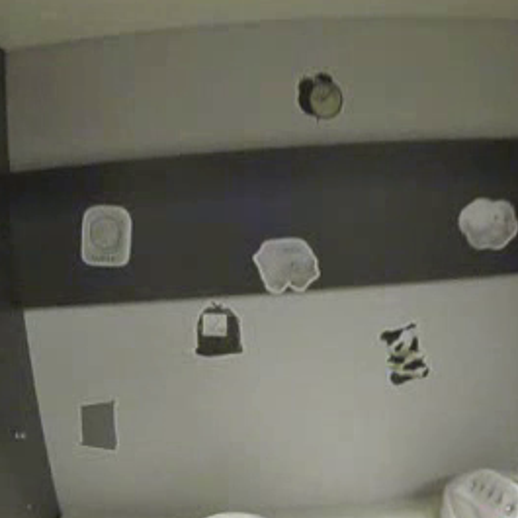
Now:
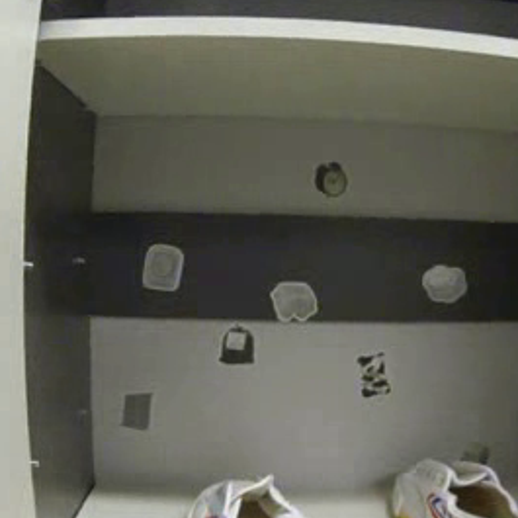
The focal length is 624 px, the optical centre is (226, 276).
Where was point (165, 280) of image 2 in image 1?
[111, 253]
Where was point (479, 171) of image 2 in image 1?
[516, 72]
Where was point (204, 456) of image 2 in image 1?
[190, 476]
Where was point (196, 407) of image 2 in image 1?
[174, 415]
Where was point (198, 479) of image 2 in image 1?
[183, 510]
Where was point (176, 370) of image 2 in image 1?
[142, 369]
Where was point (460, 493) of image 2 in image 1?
out of view
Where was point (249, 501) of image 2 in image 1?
out of view
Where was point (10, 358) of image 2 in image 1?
out of view
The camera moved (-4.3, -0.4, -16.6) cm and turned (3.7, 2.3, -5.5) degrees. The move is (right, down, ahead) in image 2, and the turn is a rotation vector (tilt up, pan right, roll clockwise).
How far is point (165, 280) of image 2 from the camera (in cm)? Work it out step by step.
In image 1: (111, 253)
Lens distortion: small
Without the rotation = (111, 253) rotated by (-3.7, -2.3, 5.5) degrees = (86, 281)
Disparity in x = 86 − 165 = -79 px
Pixels from centre = 86 − 226 = -140 px
Depth = (focal length × move right − pixels from centre × move ahead) / disparity = (624 × (-4.3) − (-140) × (-16.6)) / (-79) = (-2683.2 − 2324) / (-79) = -5007.2 / (-79) = 63.4 cm
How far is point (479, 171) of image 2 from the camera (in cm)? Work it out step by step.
In image 1: (516, 72)
Lens distortion: too large to triangulate
Estimated depth ≈ 62.5 cm
